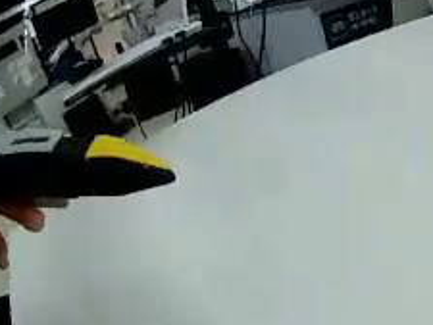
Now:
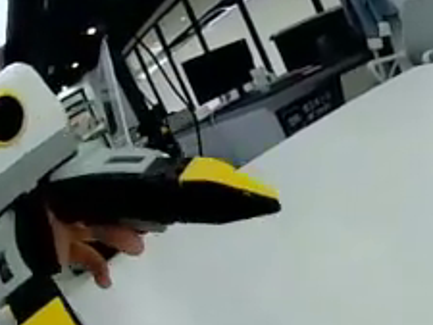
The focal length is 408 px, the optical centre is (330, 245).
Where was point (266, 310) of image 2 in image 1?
[391, 229]
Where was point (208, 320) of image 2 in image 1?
[306, 229]
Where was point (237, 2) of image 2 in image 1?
out of view
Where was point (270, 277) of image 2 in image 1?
[385, 189]
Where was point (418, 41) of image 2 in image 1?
out of view
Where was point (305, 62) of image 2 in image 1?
out of view
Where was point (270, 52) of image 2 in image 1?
out of view
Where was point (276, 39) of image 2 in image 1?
out of view
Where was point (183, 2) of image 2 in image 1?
out of view
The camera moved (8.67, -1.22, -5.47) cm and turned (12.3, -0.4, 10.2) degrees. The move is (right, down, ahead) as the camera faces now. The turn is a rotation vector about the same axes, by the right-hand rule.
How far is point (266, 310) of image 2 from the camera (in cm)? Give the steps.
In image 1: (391, 229)
Lens distortion: small
Corrected for the turn = (391, 229) rotated by (-12.3, 0.4, -10.2) degrees = (399, 306)
Parallax in x = 399 - 266 = 133 px
Pixels from centre = 399 - 330 = 69 px
Depth = (focal length · move right - pixels from centre · move ahead) / parallax = (408 · 8.67 - 69 · (-5.47)) / 133 = (3537.36 - (-377.43)) / 133 = 3914.79 / 133 = 29.4 cm
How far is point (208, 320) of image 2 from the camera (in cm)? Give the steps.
In image 1: (306, 229)
Lens distortion: too large to triangulate
Estimated depth ≈ 31.1 cm
